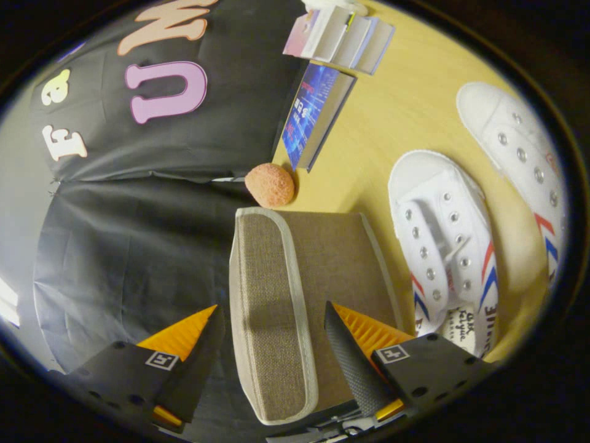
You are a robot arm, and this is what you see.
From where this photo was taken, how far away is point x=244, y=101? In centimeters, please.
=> 64.9
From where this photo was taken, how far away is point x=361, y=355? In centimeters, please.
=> 7.4
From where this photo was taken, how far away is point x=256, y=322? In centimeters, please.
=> 15.4
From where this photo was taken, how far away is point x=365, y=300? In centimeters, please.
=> 19.8
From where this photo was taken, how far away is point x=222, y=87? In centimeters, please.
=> 56.0
